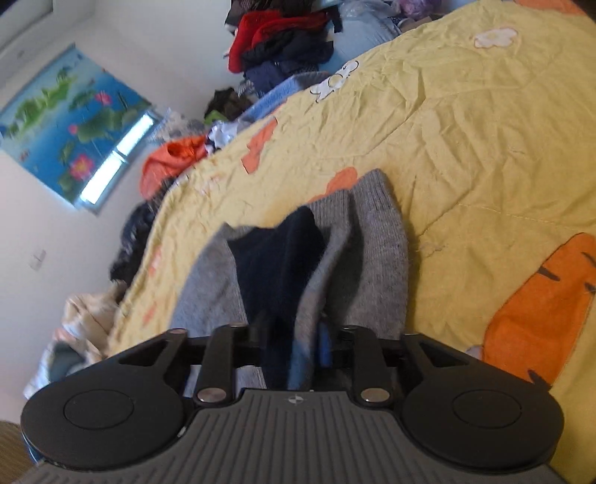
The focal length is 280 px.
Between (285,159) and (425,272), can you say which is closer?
(425,272)

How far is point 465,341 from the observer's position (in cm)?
10.7

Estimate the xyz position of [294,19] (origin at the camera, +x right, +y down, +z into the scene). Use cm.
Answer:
(-0.3, -126.2, 114.4)

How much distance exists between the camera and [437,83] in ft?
0.718

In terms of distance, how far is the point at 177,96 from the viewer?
230.9cm

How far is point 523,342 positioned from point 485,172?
108 mm

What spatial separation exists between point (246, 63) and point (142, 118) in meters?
1.318

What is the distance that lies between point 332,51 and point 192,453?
5.592 feet

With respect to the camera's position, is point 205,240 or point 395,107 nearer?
point 395,107

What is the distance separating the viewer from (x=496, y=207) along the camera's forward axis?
12.7 cm

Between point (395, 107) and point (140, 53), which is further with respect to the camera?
point (140, 53)

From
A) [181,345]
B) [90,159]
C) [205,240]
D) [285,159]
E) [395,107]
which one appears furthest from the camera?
[90,159]

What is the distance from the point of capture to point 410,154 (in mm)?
203

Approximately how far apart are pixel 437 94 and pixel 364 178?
0.121 m

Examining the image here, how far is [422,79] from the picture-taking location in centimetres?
23.9

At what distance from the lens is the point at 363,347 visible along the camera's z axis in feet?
0.259

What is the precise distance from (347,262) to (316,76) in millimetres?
726

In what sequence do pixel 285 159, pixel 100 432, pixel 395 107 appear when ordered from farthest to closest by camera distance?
pixel 285 159
pixel 395 107
pixel 100 432

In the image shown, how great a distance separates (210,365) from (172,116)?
99.35 inches

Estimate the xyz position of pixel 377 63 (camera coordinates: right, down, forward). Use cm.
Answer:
(12.2, -27.3, 32.8)

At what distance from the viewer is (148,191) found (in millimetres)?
1069

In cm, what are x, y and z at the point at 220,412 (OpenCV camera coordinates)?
(-1.6, 3.5, 5.1)

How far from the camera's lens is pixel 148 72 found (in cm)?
208.7
